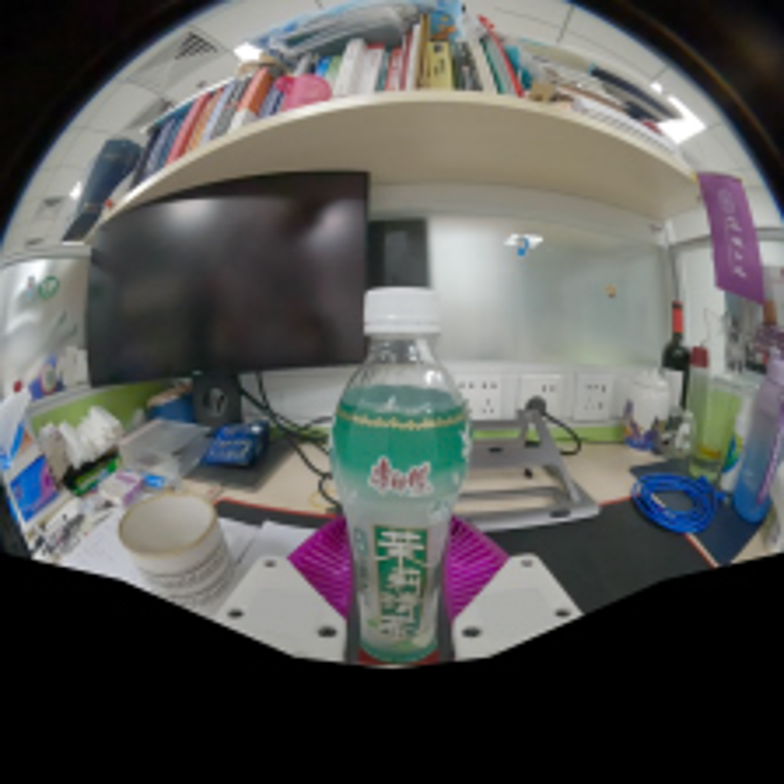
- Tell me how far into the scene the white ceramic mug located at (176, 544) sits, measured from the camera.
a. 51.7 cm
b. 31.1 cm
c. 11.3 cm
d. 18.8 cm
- d
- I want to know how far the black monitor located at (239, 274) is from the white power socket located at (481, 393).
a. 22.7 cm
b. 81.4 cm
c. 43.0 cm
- c
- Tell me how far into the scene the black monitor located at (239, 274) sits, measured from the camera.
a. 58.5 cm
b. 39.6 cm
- b
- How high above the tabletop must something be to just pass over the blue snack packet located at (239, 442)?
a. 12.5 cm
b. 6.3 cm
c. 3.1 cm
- b
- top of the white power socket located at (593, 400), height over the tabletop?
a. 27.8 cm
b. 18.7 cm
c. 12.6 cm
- c
